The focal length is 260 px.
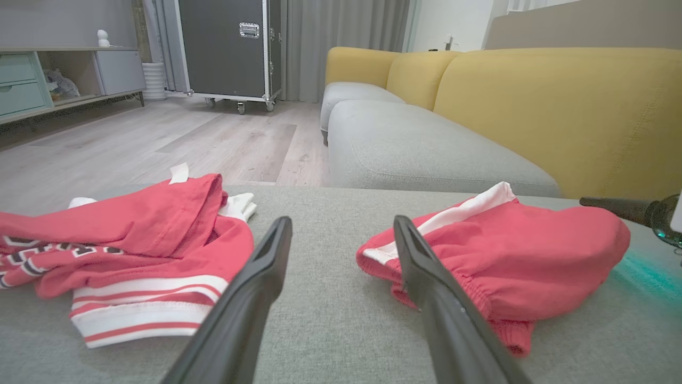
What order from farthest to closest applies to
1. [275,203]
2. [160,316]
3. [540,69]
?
[540,69] → [275,203] → [160,316]

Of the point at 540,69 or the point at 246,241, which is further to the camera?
the point at 540,69

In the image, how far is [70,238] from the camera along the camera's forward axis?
189 mm

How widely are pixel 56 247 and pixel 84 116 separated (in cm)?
259.9

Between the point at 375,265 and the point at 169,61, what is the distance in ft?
12.965

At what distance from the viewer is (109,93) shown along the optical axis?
192.8 centimetres

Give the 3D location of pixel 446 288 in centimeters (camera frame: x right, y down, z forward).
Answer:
(2.8, 2.3, 7.0)

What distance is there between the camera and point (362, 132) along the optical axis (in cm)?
83.2

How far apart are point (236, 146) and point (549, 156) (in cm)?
156.8

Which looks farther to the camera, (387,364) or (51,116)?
(51,116)

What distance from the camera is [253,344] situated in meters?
0.069

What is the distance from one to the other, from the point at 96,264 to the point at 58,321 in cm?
4.9

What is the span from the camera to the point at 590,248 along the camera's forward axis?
0.203 meters

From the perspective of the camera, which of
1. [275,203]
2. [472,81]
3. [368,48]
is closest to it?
[275,203]

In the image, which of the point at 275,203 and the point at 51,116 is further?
the point at 51,116

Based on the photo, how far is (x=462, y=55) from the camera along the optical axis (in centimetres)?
136.3

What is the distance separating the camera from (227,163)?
4.579 feet

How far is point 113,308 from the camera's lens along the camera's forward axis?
153 mm

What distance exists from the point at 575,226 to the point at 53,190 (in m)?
1.590

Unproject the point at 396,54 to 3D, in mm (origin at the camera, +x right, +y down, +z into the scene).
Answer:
(535, -1462, 2526)

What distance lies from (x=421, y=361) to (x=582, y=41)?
1439 mm

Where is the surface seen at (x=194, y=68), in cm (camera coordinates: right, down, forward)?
(-126.3, -116.4, 220.2)

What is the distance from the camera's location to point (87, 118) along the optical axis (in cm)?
189.6
